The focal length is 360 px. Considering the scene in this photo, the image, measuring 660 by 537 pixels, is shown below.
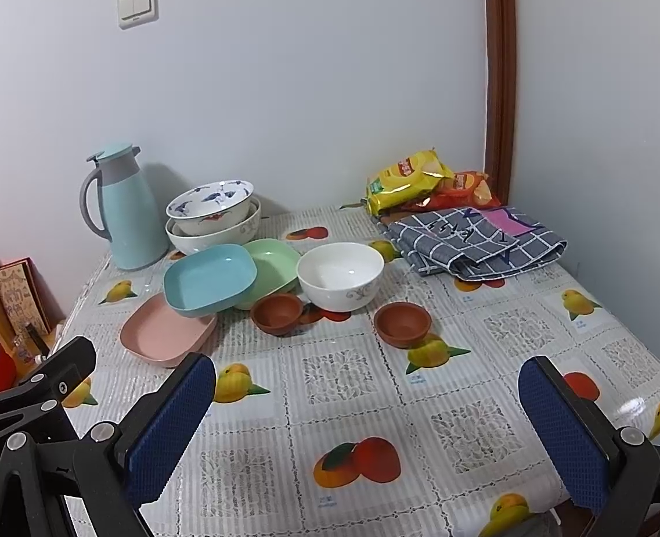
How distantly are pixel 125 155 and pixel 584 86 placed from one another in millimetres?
861

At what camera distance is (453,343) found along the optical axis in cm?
42.3

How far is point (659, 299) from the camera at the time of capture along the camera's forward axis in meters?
0.39

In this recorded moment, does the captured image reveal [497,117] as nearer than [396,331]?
No

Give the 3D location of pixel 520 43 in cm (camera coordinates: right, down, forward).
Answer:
(42.0, -51.1, 60.5)

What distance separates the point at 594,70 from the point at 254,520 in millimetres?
800

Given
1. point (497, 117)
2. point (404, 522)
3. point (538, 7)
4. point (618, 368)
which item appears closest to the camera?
point (404, 522)

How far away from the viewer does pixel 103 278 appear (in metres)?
0.63

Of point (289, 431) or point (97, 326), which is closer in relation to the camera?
point (289, 431)

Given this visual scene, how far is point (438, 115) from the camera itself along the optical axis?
2.471ft

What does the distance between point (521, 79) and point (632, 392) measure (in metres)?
0.70

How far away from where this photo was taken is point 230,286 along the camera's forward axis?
50.8 centimetres

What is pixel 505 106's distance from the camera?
28.08 inches

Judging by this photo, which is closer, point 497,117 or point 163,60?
point 163,60

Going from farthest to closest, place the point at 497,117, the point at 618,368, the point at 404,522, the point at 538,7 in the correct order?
the point at 497,117 → the point at 538,7 → the point at 618,368 → the point at 404,522

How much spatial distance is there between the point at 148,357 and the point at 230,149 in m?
0.46

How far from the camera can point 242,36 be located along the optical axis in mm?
590

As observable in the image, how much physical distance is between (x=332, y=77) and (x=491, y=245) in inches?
18.36

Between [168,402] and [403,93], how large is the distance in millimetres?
785

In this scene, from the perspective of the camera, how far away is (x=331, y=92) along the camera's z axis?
0.69 metres

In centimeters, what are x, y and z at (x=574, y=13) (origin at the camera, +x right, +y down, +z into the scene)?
(43.6, -47.0, 41.3)

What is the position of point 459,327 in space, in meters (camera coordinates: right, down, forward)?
(0.168, 0.079, 0.444)

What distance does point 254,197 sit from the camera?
2.315 ft
